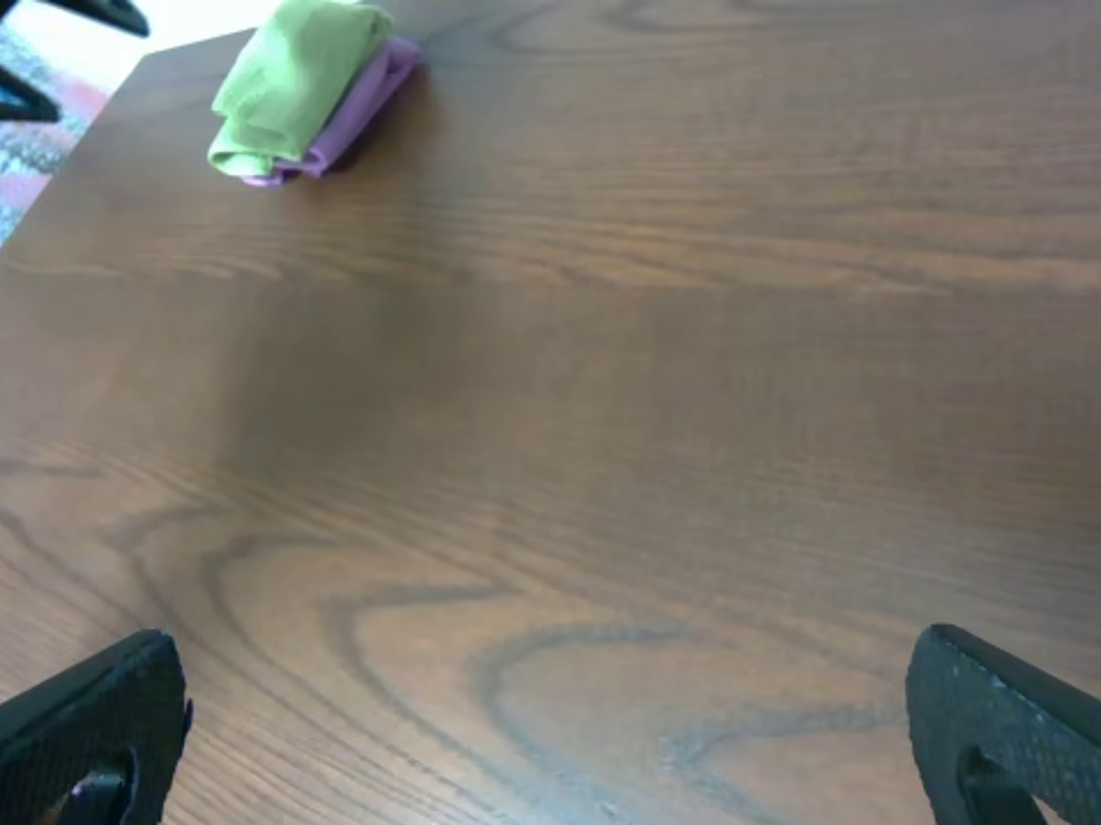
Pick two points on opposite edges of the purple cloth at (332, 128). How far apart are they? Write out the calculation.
True size ≈ 17.0 cm
Edges: (272, 186), (416, 49)
Apparent size = √((416 − 272)² + (186 − 49)²) = 199 px
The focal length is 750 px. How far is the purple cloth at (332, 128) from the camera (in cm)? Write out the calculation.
Depth = focal length × true size / apparent size = 750 × 17.0 / 199 = 64.1 cm
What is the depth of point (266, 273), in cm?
58.3
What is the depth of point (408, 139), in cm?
59.0
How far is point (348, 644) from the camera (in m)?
0.385
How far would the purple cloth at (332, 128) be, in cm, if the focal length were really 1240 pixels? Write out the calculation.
Depth = focal length × true size / apparent size = 1240 × 17.0 / 199 = 105.9 cm
